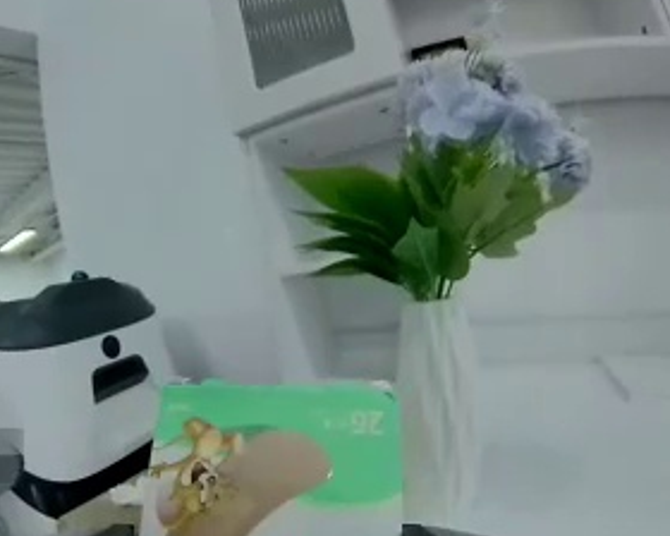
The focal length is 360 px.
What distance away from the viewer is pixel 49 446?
20.02 inches

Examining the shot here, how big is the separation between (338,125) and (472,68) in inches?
16.77

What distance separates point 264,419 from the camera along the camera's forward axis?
0.084 meters

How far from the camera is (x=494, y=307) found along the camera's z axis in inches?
29.29

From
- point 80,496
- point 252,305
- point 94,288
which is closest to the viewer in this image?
point 80,496

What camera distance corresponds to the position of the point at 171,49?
3.179 feet

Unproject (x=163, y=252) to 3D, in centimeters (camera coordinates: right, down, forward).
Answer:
(-52.5, -6.3, 105.4)

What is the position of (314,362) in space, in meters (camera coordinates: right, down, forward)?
(-0.039, 0.192, 0.720)

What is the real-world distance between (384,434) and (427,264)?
0.603 feet

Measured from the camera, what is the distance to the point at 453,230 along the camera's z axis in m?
0.242

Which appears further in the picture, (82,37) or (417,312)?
(82,37)

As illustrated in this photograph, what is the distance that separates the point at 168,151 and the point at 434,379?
102.6 centimetres

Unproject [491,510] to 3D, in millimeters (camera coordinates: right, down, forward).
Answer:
(161, 224, 292)

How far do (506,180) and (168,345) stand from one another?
3.667ft

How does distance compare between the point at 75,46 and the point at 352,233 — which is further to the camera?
the point at 75,46

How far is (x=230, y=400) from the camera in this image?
0.086 metres

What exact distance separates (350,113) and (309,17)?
17.6cm

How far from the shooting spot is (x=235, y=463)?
7.6cm

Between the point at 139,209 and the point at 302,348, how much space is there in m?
0.773

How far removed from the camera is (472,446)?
26.7cm

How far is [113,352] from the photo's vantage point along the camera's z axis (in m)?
0.689

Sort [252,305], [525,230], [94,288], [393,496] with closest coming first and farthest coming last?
[393,496]
[525,230]
[94,288]
[252,305]
